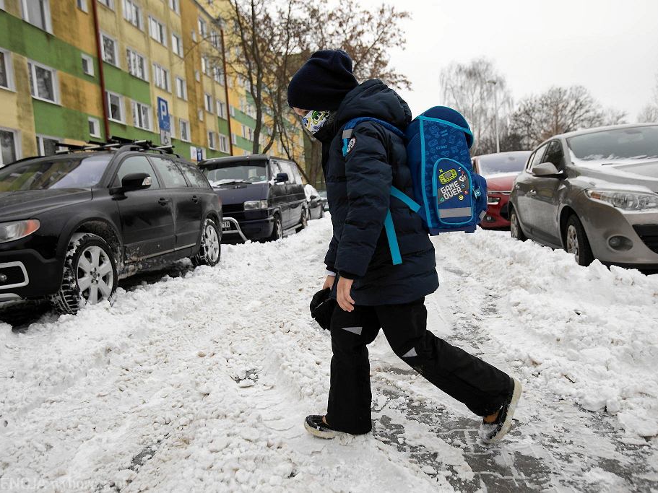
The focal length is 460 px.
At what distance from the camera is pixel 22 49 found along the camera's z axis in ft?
52.0

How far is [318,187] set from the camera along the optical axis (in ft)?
117

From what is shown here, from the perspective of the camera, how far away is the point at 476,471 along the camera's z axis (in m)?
1.98

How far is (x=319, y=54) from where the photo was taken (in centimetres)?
220

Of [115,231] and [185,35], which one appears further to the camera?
[185,35]

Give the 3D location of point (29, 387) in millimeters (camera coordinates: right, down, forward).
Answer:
(-1818, 860, 2829)

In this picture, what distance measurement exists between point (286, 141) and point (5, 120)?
1777cm

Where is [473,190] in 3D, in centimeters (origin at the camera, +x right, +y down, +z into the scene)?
(65, -25, 208)

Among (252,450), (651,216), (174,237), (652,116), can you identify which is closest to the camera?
(252,450)

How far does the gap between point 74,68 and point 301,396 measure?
67.0 ft

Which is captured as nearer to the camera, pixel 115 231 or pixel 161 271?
pixel 115 231

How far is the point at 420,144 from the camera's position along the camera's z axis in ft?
6.69

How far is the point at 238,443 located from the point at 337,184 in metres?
1.30

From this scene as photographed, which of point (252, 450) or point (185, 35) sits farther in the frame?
point (185, 35)

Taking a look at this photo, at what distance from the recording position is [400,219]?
2.03 m

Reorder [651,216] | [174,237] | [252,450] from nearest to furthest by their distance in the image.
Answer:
[252,450]
[651,216]
[174,237]

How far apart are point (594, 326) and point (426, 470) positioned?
1955 millimetres

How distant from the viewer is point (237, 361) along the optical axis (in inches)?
130

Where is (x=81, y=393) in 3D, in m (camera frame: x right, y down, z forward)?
(-1.52, 0.90, 2.86)

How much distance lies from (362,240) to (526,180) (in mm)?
6174

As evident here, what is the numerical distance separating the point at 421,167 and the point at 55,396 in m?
2.53

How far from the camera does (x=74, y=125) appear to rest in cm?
1827

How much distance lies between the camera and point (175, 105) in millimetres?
28142
